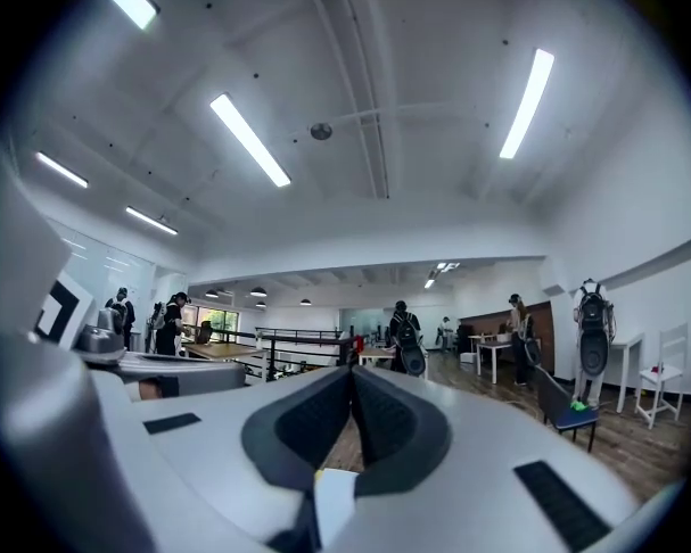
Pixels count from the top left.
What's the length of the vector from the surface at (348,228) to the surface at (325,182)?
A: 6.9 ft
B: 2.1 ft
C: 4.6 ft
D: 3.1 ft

D

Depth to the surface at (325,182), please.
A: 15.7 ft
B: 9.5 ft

B

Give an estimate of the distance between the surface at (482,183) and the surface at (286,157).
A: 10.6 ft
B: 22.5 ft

A

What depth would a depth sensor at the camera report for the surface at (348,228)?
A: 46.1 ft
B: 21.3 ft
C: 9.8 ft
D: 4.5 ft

C

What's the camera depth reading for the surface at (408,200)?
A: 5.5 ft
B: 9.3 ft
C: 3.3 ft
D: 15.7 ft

B

